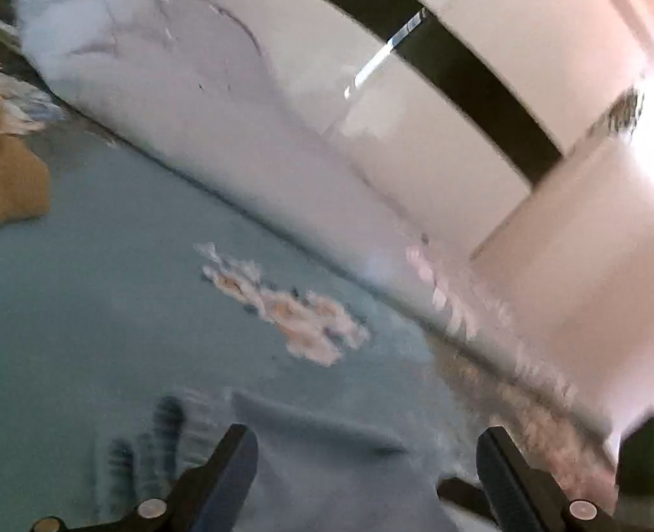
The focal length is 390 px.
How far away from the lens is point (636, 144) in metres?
1.81

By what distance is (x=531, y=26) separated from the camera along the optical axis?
149.7cm

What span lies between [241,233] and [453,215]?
5.494 ft

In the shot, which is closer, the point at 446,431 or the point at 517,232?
the point at 446,431

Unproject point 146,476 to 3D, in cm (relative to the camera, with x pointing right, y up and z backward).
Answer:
(-9.7, -10.4, -16.9)

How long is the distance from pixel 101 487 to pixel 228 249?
32.3cm

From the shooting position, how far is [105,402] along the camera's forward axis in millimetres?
197

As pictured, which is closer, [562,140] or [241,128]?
[241,128]

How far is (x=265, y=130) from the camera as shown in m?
0.80

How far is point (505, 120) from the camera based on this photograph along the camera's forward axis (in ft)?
5.71

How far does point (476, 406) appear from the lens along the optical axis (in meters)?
0.52

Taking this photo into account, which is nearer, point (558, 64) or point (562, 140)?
point (558, 64)

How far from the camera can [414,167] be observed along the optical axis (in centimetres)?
184.2

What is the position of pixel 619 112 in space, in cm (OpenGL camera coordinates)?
(166.4, 98.7, -173.2)

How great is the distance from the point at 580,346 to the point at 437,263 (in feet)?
7.19

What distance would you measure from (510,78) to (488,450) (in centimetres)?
201.5

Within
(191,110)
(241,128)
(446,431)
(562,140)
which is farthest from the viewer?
(562,140)

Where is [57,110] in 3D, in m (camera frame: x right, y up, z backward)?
(-0.374, 0.230, -0.425)

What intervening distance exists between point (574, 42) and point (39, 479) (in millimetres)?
2354

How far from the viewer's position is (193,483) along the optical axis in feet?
0.26

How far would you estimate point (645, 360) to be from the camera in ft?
5.93

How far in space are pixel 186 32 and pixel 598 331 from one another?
282.4 cm

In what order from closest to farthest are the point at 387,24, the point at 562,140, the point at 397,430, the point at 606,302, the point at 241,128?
the point at 397,430, the point at 241,128, the point at 387,24, the point at 562,140, the point at 606,302
